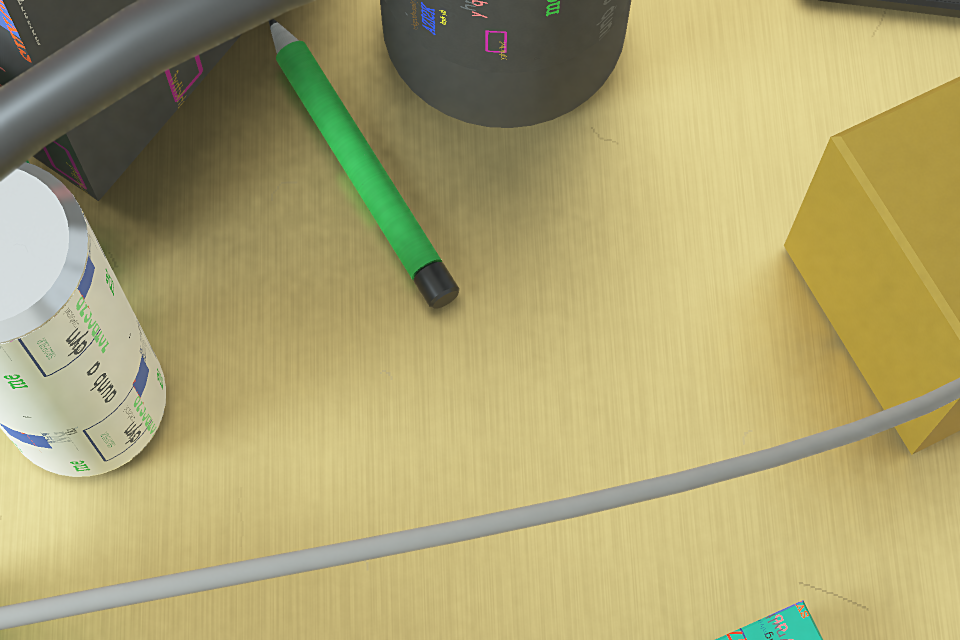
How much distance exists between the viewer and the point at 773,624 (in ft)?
1.727

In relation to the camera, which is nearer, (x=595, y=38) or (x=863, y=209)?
(x=863, y=209)

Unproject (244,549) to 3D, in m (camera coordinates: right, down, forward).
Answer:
(-0.075, 0.073, 0.561)

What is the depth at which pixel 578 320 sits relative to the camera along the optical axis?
1.933 ft

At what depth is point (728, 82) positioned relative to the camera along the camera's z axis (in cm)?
62.1

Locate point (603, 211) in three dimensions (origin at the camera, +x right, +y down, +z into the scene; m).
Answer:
(0.043, -0.037, 0.603)

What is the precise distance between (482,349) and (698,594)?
0.352 ft

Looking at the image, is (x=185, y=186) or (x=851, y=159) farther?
(x=185, y=186)

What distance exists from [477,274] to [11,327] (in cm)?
19.1

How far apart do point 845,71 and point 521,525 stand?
337 mm

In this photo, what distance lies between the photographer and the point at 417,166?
0.609 metres

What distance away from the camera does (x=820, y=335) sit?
58.8 cm

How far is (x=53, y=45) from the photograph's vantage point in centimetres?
51.6

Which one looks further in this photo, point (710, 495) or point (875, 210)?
point (710, 495)

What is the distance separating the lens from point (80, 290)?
0.456m

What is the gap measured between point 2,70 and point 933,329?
0.292m

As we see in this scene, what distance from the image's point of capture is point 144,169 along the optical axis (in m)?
0.608
